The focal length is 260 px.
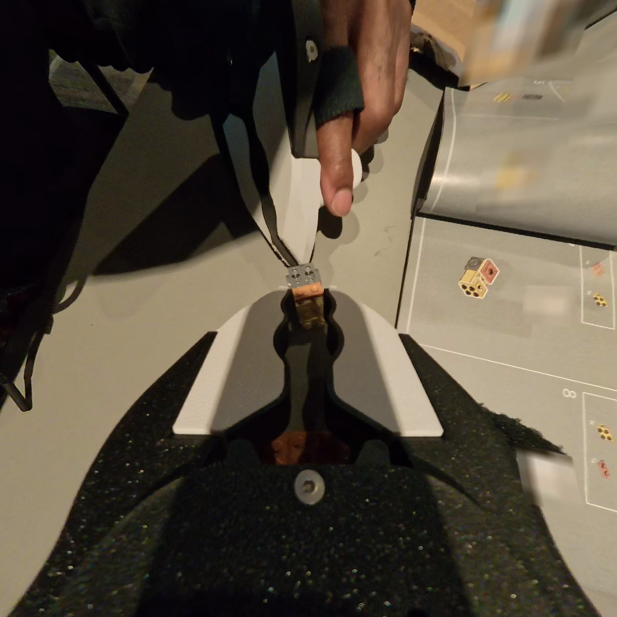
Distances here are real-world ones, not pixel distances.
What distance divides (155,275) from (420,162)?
211 mm

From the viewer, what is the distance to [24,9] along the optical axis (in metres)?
0.162

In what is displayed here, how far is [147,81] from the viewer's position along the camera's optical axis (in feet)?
0.792

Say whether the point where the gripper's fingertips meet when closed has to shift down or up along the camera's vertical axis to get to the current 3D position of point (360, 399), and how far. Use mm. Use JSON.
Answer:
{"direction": "down", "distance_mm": 35}

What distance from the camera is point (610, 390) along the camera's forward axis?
143 millimetres

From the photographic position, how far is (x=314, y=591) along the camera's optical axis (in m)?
0.038

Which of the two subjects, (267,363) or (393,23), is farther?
(393,23)

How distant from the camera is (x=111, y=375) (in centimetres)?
16.1

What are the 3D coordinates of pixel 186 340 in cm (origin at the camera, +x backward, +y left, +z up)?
(-16.6, 7.8, -2.0)

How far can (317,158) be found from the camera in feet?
0.410

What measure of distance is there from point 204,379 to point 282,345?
3.4 centimetres

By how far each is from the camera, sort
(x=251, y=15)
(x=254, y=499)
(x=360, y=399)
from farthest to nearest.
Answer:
(x=251, y=15), (x=360, y=399), (x=254, y=499)

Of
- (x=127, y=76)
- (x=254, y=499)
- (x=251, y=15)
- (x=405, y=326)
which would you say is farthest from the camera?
(x=127, y=76)

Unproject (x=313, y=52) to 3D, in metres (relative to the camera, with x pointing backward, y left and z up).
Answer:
(-0.103, -0.002, 0.102)

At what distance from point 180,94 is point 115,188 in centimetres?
10.7

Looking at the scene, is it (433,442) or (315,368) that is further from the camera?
(315,368)

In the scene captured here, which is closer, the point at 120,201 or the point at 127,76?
the point at 120,201

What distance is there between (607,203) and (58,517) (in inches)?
13.54

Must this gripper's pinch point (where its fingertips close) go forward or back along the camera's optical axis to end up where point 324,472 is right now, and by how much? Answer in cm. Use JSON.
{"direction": "back", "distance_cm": 9.2}

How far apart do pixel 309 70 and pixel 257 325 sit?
104 mm

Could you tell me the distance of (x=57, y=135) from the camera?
0.613 ft

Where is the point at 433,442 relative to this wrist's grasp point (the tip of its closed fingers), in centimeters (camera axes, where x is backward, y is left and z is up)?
(8.2, -3.0, -4.2)

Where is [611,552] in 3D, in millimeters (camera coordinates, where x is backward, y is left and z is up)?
(-124, -145, -117)

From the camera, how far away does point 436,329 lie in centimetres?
15.7

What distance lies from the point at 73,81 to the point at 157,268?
1858 mm

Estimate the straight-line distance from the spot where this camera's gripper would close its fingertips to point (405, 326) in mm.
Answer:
64

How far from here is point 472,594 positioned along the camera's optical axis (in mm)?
38
